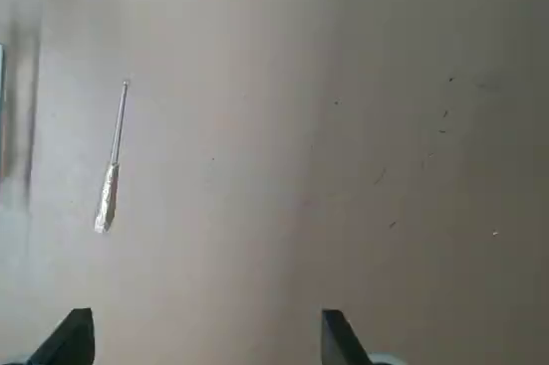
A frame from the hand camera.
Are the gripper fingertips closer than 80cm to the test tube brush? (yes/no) Yes
